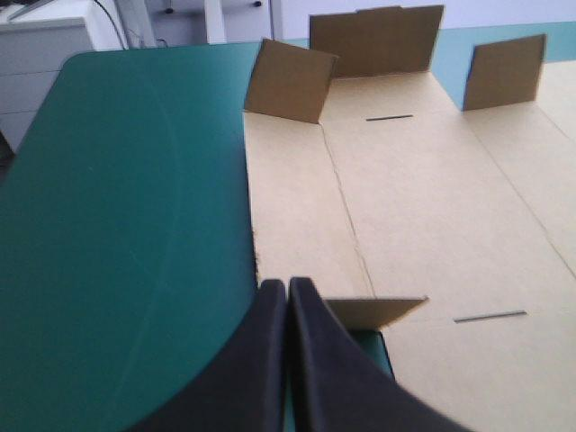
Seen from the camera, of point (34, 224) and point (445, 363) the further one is point (34, 224).
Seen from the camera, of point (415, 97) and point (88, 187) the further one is point (415, 97).
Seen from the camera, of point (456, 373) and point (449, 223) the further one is point (449, 223).
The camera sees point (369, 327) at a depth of 0.346 m.
